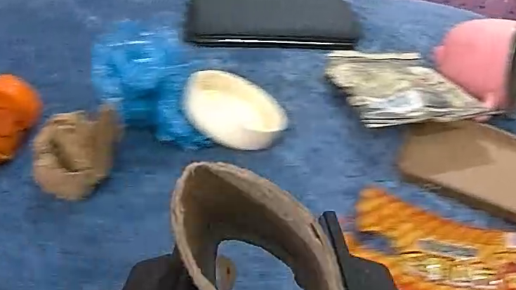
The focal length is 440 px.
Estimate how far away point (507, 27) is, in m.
0.28
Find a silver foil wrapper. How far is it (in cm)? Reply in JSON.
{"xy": [400, 93], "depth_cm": 28.3}
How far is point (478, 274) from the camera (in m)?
0.19
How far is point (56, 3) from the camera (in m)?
0.40
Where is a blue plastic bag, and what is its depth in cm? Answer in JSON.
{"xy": [140, 79], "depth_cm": 24.1}
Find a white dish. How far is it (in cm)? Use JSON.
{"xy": [235, 107], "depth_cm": 25.9}
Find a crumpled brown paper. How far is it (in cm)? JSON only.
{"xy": [77, 149], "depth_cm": 20.6}
